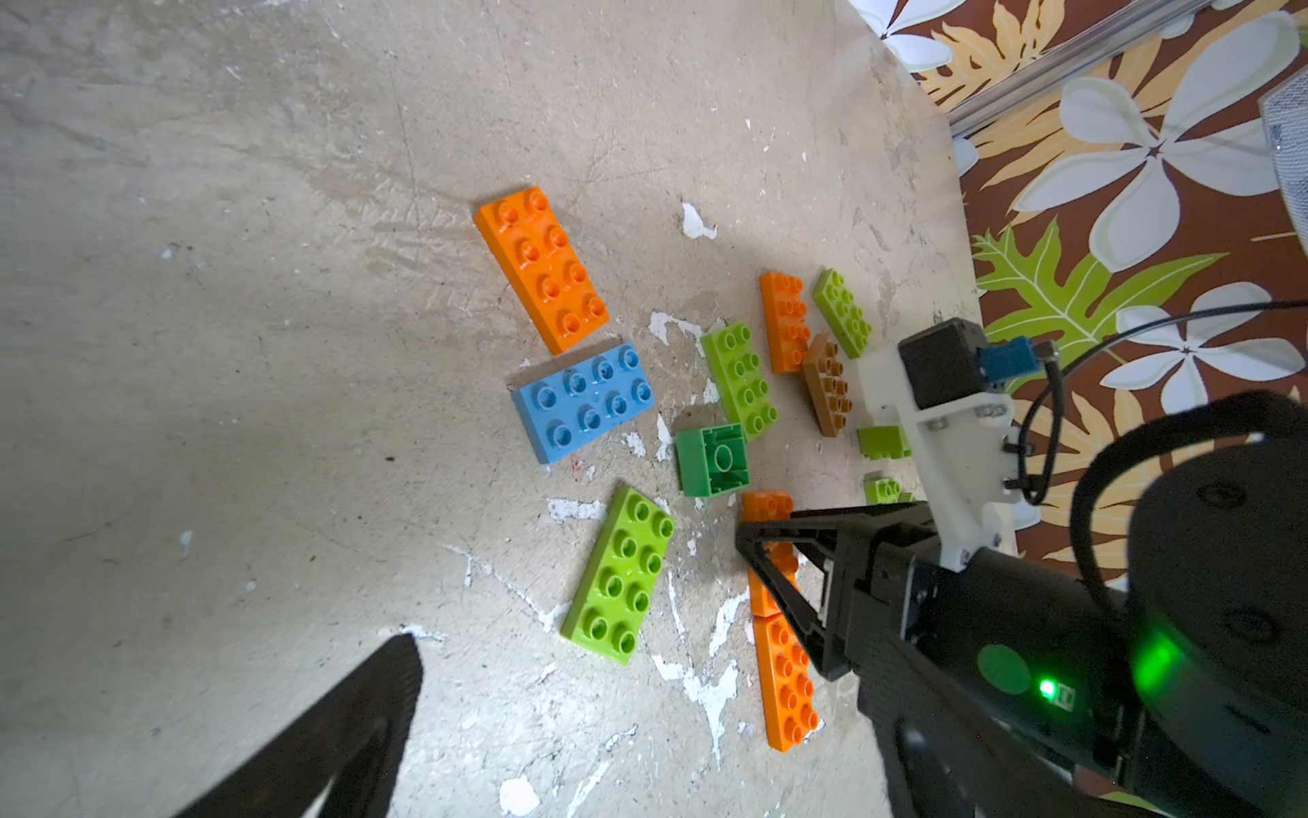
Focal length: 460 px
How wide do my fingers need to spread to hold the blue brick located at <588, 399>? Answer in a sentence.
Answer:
Side to side, the width of the blue brick located at <588, 399> is about 3.0 centimeters.
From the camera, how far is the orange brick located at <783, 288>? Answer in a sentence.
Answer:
The depth of the orange brick located at <783, 288> is 30.4 centimeters.
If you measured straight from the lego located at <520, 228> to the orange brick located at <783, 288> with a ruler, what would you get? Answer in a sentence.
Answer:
The real-world distance between the lego located at <520, 228> and the orange brick located at <783, 288> is approximately 18.2 centimeters.
